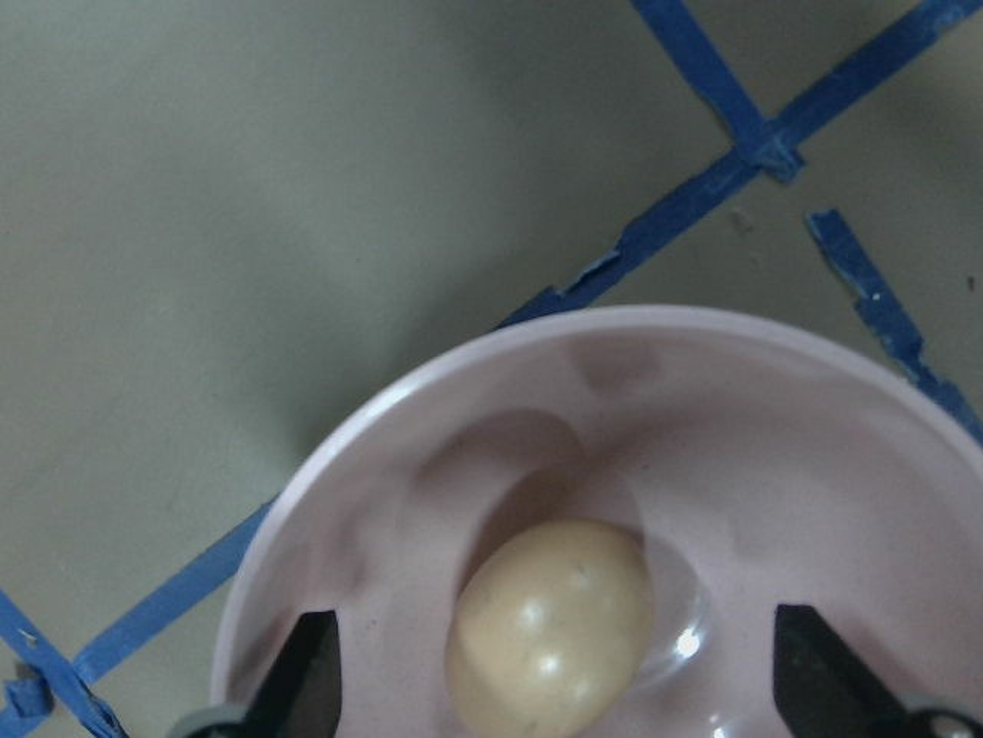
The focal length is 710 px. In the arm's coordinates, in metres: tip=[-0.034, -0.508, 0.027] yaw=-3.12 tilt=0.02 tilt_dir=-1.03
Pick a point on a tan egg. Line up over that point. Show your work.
Tan egg: at (550, 631)
Spot straight below the gripper: (550, 627)
Offset right in the image ≈ 0.000 m
Offset up in the image ≈ 0.000 m
Image right, in the arm's axes = (cos(yaw), sin(yaw)) = (cos(-3.12), sin(-3.12)) = (-1.000, -0.022)
Image up, in the arm's axes = (-sin(yaw), cos(yaw)) = (0.022, -1.000)
Move = offset right × image right + offset up × image up = 0.000 × (-1.000, -0.022) + 0.000 × (0.022, -1.000) = (0.000, 0.000) m
Goal = tip + move = (-0.034, -0.508) + (0.000, 0.000) = (-0.034, -0.508) m
Distance to move = √(0.000² + 0.000²) = 0.000 m
Already lined up (within 0.02 m)? 0.000 < 0.02, so yes
